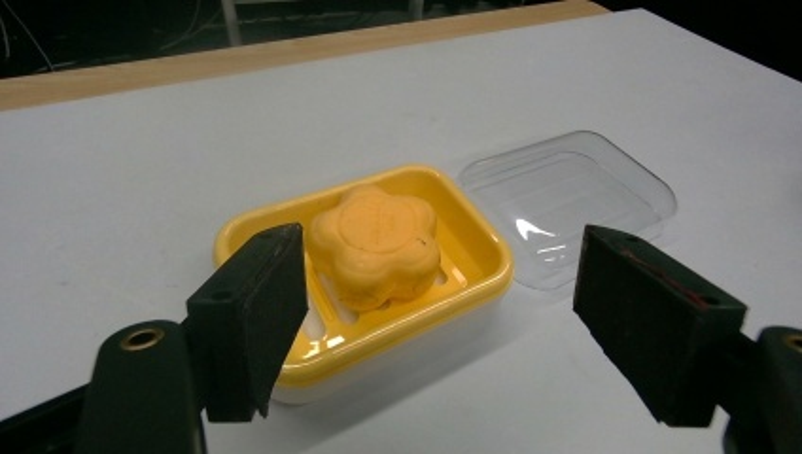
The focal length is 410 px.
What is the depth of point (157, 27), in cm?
164.3
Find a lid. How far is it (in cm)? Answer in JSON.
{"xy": [564, 184], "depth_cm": 29.5}
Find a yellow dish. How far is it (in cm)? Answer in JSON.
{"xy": [471, 263], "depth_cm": 22.0}
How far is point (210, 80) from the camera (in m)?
0.34
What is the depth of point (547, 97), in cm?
37.4
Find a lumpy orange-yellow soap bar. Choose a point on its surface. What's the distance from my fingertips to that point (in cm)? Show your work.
Where the fingertips would meet: pixel (436, 254), depth ≈ 11.4 cm
Lumpy orange-yellow soap bar: pixel (371, 243), depth ≈ 18.4 cm
Forward = object depth − fingertip depth = 18.4 − 11.4 = 7.0 cm
Right of the fingertips ≈ -2.3 cm
Down from the fingertips ≈ 0.0 cm
Distance = √(forward² + right² + down²) = √(7.0² + (-2.3)² + 0.0²) = 7.4 cm
